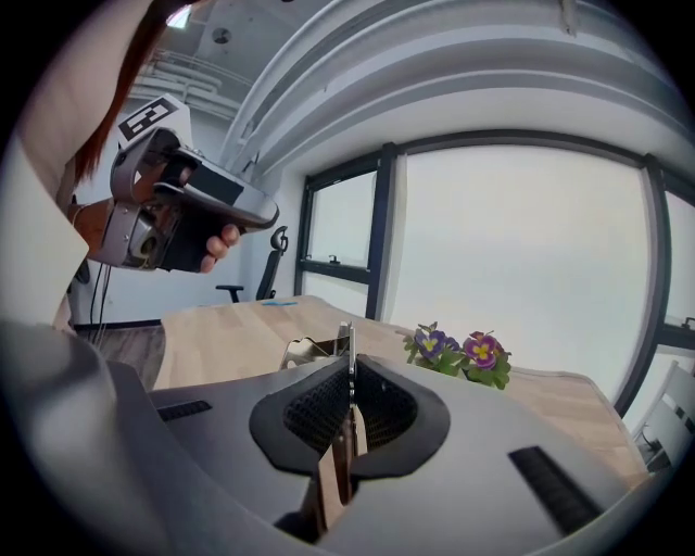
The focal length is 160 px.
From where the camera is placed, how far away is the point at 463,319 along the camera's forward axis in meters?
0.76

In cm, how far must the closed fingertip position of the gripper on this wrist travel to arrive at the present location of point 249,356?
38.5

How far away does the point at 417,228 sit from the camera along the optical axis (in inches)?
36.13

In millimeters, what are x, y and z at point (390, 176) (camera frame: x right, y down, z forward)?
(228, -613, 901)

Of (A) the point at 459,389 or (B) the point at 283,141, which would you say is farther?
(B) the point at 283,141

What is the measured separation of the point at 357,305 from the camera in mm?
1177

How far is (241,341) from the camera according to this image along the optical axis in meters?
0.41

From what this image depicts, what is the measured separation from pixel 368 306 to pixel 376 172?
925 millimetres

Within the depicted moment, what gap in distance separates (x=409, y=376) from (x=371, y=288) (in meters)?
0.94

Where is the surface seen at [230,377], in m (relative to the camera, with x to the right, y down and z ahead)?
(-0.260, 0.215, 0.266)

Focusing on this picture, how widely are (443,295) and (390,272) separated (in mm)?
357

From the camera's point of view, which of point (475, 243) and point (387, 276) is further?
point (387, 276)

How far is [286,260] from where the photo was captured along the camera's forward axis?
1.51m

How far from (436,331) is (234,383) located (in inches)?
12.35

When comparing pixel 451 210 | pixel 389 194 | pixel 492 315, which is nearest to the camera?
pixel 492 315

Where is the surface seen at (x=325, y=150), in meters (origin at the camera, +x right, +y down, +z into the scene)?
(-0.207, -0.934, 1.029)

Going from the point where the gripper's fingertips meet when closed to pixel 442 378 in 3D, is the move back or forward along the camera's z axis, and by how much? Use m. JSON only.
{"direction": "back", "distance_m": 0.034}

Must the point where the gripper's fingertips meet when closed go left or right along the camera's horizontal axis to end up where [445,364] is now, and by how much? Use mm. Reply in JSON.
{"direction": "right", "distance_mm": 169}

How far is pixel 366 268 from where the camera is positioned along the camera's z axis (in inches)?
42.70

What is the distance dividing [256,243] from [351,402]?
2.01m

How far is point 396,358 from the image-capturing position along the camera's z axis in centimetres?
42.3

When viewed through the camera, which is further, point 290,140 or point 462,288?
point 290,140

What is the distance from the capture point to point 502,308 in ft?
2.05

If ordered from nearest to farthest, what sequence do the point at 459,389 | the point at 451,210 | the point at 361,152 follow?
the point at 459,389
the point at 451,210
the point at 361,152

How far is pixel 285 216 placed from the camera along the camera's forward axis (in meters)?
1.41

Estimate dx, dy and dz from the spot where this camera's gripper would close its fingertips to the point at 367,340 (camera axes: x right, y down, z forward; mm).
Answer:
(55, 160, 414)

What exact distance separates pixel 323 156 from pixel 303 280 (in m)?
1.16
